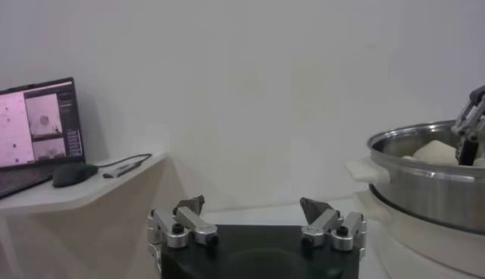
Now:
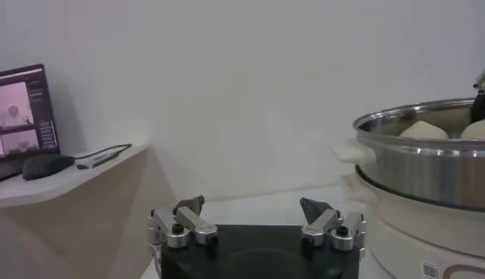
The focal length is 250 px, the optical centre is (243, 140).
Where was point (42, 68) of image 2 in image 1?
[71, 81]
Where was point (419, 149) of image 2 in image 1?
[432, 173]
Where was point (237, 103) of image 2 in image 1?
[253, 116]
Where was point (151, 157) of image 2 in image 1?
[168, 166]
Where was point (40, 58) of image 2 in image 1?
[70, 72]
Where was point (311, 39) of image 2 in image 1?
[326, 56]
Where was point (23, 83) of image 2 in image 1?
[55, 95]
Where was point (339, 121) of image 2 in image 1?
[353, 136]
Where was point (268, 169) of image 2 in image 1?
[282, 181]
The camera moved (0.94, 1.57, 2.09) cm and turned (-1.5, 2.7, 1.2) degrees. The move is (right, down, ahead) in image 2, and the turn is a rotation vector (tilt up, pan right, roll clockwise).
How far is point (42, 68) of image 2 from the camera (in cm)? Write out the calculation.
Same point in image 1: (71, 81)
Lens distortion: small
Without the rotation = (71, 81) rotated by (1.5, -2.7, -1.2) degrees = (50, 76)
Disparity in x = 50 - 42 = 8 px, too small to triangulate
Depth ≈ 66.8 cm
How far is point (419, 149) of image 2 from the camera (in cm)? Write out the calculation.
Same point in image 1: (432, 173)
Lens distortion: small
Without the rotation = (432, 173) rotated by (1.5, -2.7, -1.2) degrees = (414, 162)
Disparity in y = 162 - 149 = 13 px
Pixels from centre = 162 - 140 = 22 px
Depth = (focal length · move down - pixels from centre · move ahead) / disparity = (250 · 1.57 - 22 · 2.09) / 13 = (392.5 - 45.98) / 13 = 346.52 / 13 = 26.7 cm
